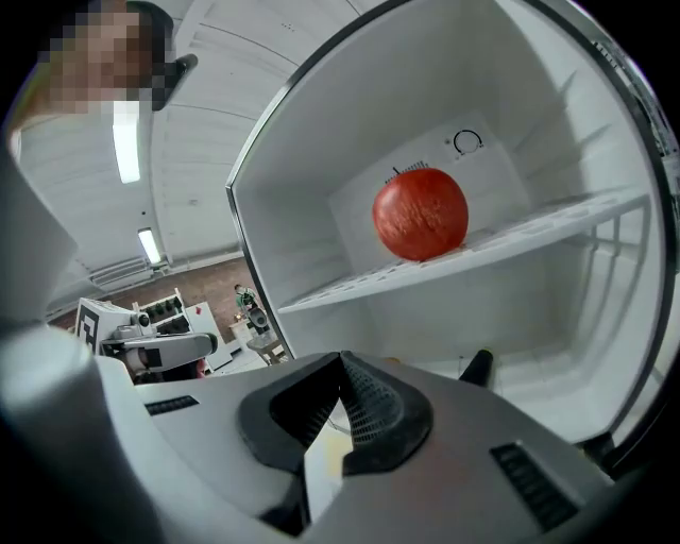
> camera to pixel column 466, row 281 longer than camera to pixel column 224, row 192? Answer yes or no.
no
> pixel column 206, row 203 vs pixel column 328, row 176, which is further away
pixel column 206, row 203
> What's the camera depth reading for pixel column 335, row 158? I need it in mm.
224
